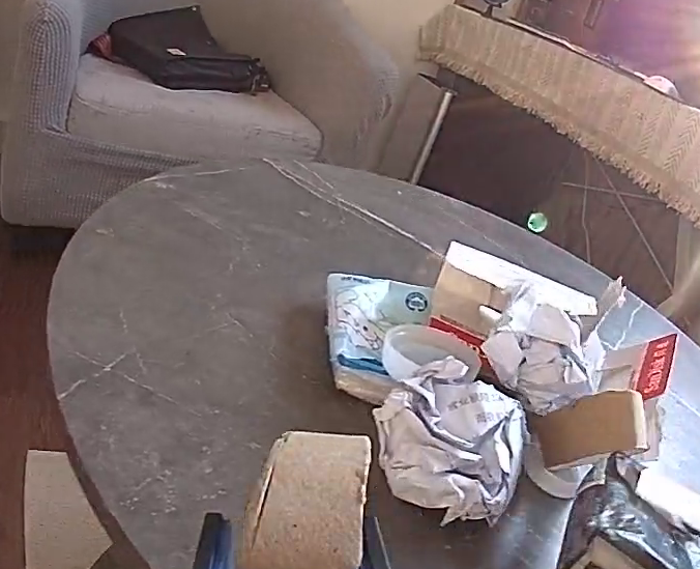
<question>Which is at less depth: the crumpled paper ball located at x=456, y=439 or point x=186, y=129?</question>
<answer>The crumpled paper ball located at x=456, y=439 is the nearer one.</answer>
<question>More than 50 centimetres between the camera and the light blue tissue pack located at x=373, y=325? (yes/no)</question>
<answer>no</answer>
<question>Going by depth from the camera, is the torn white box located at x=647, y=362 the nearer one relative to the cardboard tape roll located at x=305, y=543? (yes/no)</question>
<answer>no</answer>
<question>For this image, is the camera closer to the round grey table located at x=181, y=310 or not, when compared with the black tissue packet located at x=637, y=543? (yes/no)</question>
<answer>no</answer>
